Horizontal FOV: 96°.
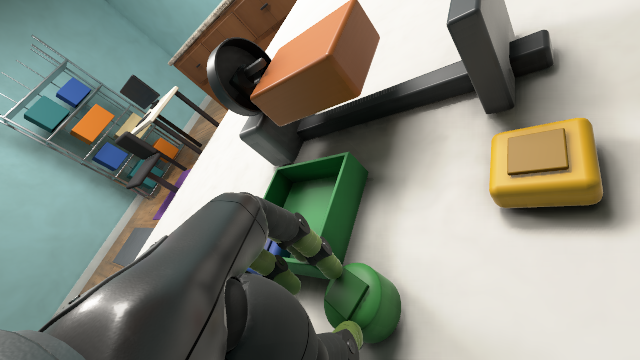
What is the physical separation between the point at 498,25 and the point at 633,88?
89 millimetres

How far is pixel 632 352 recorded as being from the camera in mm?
118

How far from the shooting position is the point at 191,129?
16.526ft

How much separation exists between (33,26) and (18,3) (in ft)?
0.95

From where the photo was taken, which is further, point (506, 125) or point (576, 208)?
point (506, 125)

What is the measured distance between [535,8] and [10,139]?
515.7 centimetres

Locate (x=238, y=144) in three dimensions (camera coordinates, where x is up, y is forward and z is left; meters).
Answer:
(0.071, 0.576, 0.163)

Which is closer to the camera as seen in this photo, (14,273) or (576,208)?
(576,208)

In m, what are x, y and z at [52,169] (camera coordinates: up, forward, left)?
(0.137, 3.767, 3.495)

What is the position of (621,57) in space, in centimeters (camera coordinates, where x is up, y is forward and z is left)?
(8.0, 18.7, -19.6)

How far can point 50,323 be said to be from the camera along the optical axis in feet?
0.23

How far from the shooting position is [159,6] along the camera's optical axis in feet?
13.71

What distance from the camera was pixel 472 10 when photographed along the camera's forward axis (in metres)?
0.17

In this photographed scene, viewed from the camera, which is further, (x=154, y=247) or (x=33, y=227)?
(x=33, y=227)

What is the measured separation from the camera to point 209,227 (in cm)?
10.5

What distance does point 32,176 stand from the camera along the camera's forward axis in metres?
3.63

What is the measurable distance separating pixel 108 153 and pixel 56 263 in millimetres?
1557

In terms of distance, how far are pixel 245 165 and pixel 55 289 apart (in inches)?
186.74

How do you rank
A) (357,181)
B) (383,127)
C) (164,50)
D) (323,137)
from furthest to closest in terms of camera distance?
(164,50) > (323,137) > (383,127) > (357,181)

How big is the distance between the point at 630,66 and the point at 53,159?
16.943 feet

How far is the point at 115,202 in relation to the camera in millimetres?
4218

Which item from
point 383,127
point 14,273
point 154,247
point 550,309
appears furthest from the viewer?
point 14,273

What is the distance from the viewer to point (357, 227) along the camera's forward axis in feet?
0.83
